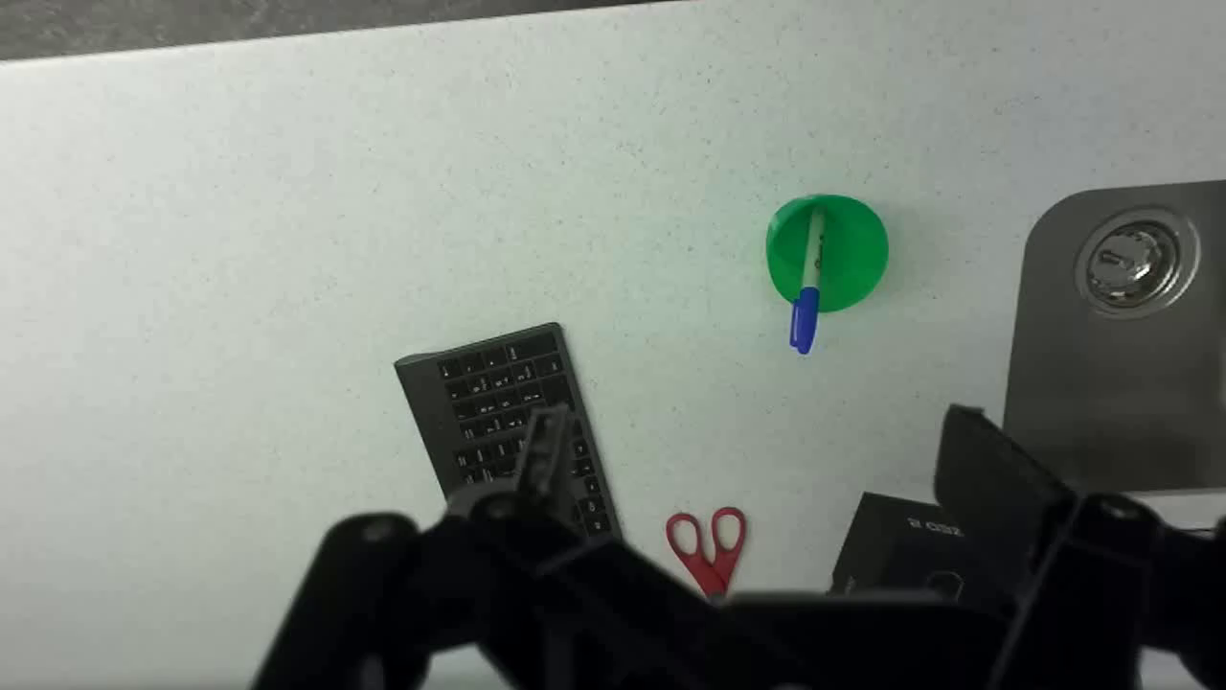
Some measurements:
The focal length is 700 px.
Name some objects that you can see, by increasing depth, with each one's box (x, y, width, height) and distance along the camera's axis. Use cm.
- blue marker: [790, 209, 35, 146], 45.3 cm
- green bowl: [766, 195, 123, 117], 47.0 cm
- stainless steel sink: [1004, 181, 222, 310], 57.0 cm
- black keyboard: [395, 323, 225, 214], 57.9 cm
- black box: [831, 492, 180, 122], 61.4 cm
- red scissors: [666, 507, 81, 93], 65.3 cm

